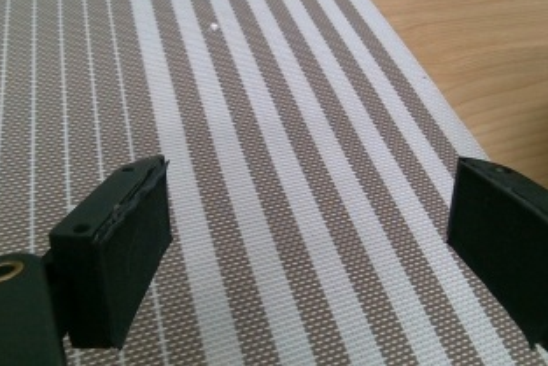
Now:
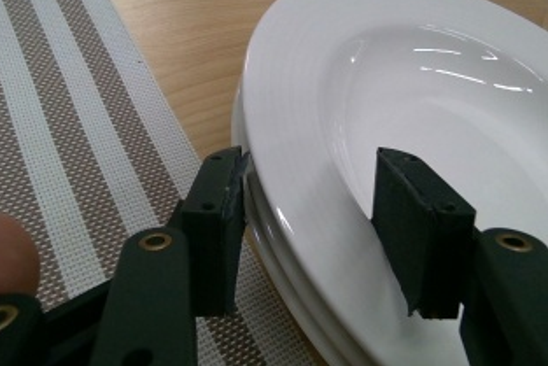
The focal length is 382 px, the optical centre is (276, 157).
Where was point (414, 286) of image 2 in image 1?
on the gripper
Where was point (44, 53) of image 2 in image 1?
[353, 67]
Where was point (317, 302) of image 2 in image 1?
out of view
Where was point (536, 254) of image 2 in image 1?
on the gripper
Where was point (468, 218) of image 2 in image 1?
on the gripper
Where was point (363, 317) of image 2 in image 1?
out of view
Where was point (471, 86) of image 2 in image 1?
out of view
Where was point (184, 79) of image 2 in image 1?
[463, 94]
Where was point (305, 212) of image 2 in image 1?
out of view
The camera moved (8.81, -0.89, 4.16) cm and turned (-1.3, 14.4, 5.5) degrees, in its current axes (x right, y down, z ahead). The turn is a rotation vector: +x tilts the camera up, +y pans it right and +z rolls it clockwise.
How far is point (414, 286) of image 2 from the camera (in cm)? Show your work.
In image 1: it moves with the camera, so can't triangulate
Depth by eye ≈ 7.6 cm
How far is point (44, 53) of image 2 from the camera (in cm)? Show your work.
In image 1: (353, 67)
Lens distortion: small
Without the rotation = (353, 67) rotated by (1.3, -14.4, -5.5) degrees = (247, 57)
Parallax in x = 247 - 44 = 203 px
Pixels from centre = 247 - 276 = -29 px
Depth = (focal length * move right - pixels from centre * move ahead) / parallax = (382 * 8.81 - (-29) * 4.16) / 203 = (3365.42 - (-120.64)) / 203 = 3486.06 / 203 = 17.2 cm
